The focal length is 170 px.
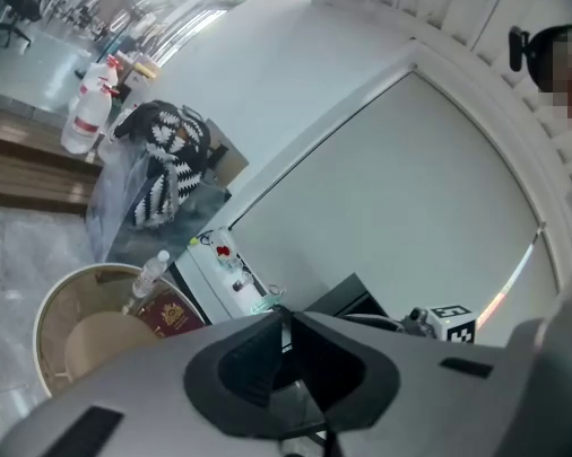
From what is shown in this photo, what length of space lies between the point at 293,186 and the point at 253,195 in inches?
11.08

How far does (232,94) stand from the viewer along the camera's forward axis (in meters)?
1.083

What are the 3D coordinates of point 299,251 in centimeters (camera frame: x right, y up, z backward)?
(8.6, -14.9, -111.2)

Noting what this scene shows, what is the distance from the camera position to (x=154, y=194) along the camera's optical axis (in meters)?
0.556

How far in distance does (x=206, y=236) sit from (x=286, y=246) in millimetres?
569

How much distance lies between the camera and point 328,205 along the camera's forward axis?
107.1cm

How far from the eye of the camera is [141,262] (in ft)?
2.683

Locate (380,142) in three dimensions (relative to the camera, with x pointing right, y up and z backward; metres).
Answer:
(0.632, 0.573, -0.985)

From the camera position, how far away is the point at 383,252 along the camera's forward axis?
961 mm

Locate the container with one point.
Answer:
(77,342)

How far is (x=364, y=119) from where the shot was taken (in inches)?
40.01

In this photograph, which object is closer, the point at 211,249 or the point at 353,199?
the point at 353,199

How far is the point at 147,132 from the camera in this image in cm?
51.3

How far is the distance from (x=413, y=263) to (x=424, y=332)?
36.84 inches

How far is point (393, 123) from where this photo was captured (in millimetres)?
957

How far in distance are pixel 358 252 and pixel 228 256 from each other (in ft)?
2.709

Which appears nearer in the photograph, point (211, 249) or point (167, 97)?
point (211, 249)

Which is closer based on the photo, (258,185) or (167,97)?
(258,185)
